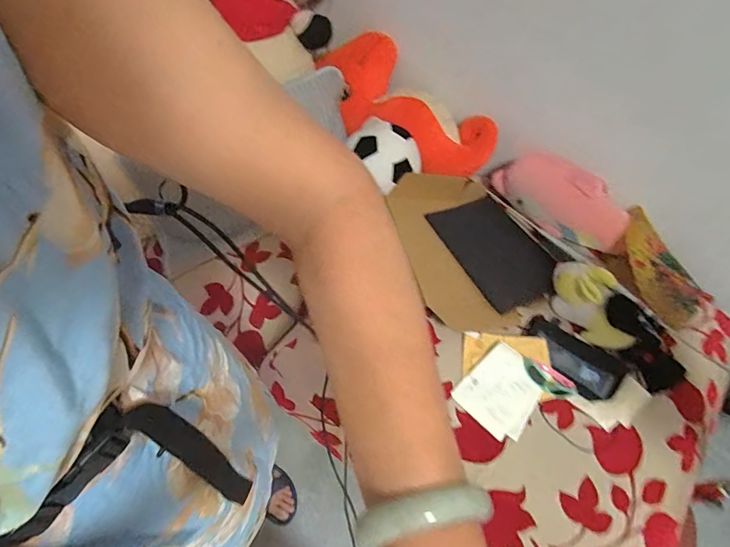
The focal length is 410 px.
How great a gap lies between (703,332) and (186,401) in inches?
46.90

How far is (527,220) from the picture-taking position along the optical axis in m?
1.15

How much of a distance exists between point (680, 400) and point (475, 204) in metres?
0.72

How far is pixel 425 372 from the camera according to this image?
22.4 centimetres

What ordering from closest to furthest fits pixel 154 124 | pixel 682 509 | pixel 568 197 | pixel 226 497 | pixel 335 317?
pixel 154 124, pixel 335 317, pixel 226 497, pixel 682 509, pixel 568 197

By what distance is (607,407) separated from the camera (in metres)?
0.90

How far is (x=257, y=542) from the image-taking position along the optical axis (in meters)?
1.13

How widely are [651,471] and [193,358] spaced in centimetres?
94.5

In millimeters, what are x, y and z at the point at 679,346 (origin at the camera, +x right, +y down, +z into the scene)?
(747, 174, 979)

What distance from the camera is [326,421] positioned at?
35.52 inches

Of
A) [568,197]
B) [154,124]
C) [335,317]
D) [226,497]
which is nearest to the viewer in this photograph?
[154,124]

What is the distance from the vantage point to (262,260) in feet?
3.67

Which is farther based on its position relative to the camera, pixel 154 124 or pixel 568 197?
pixel 568 197

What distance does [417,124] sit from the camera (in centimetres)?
126.1

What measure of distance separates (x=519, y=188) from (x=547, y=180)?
0.07 meters

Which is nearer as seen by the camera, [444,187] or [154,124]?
[154,124]

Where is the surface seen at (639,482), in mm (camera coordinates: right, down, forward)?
(562, 428, 845)

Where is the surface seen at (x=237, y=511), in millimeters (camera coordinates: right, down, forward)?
(-174, 327, 567)

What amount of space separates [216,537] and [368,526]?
0.47 metres

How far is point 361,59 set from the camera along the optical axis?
124.1cm

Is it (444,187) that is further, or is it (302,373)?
(444,187)

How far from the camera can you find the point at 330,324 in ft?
0.80

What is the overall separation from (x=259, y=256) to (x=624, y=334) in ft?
3.01
